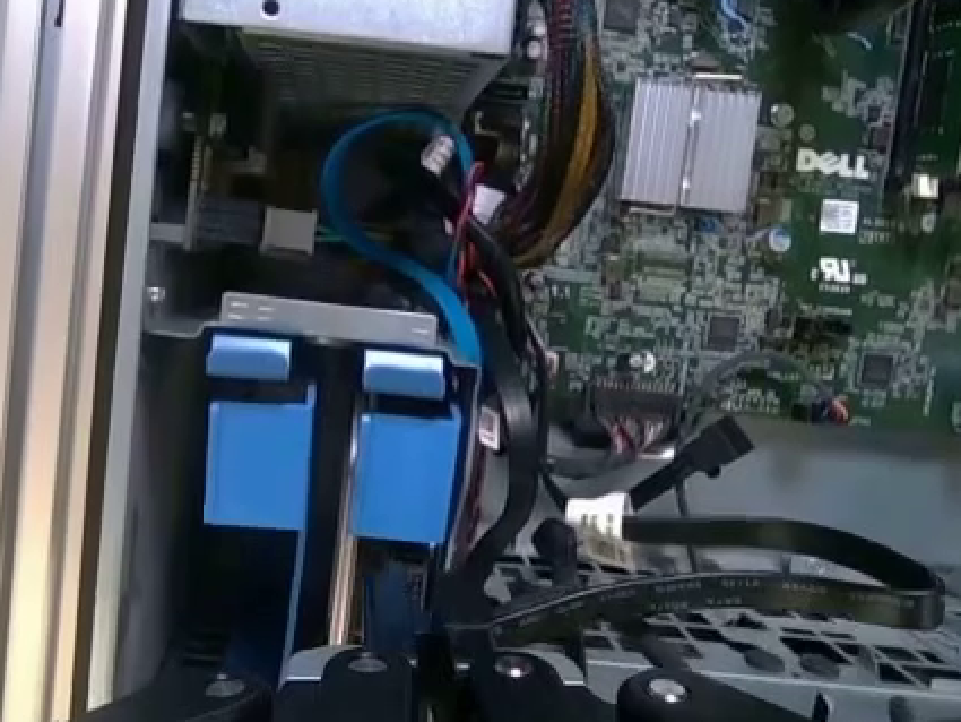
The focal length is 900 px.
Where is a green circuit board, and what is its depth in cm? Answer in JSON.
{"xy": [898, 295], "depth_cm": 31.7}
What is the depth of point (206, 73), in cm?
19.3
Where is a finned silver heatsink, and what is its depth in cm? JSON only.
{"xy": [693, 125], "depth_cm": 30.4}
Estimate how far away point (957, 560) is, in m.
0.340
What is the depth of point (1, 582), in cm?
34.3
